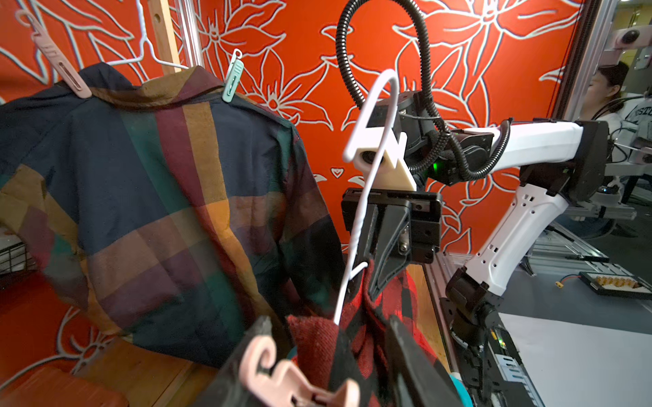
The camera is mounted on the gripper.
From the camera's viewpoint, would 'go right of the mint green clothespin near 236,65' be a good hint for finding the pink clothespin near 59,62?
no
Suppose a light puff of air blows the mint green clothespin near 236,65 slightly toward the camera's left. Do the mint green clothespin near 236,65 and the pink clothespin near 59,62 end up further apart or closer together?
closer together
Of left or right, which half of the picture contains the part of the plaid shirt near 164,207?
left
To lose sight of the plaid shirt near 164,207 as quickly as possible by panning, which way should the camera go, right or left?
right
